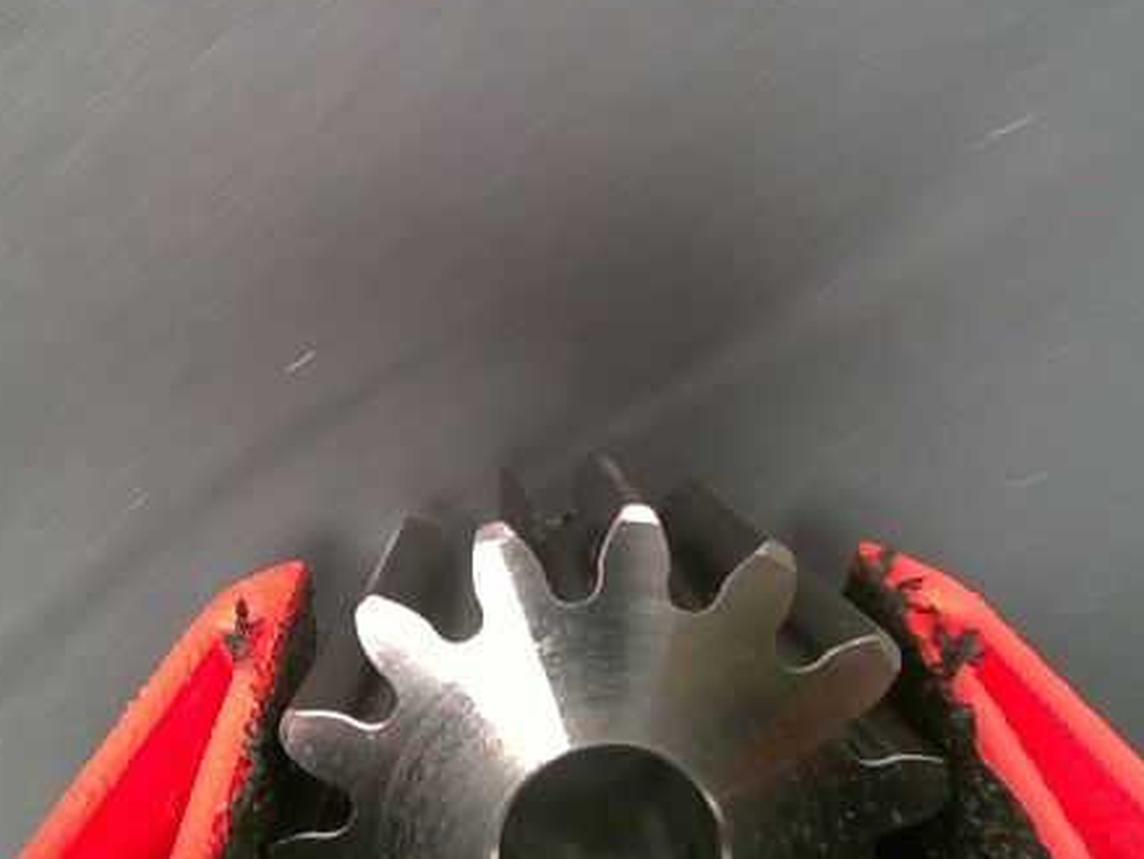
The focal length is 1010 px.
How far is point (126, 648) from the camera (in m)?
0.115
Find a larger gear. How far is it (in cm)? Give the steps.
Location: (630, 766)
Edge pixels: (288, 714), (881, 714)
Span in the image = 881 - 288 = 593 px
True span ≈ 4.3 cm
Distance = focal length * true span / span in the image = 1010 * 4.3 / 593 = 7.3 cm
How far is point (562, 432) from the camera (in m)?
0.113
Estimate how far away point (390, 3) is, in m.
0.105
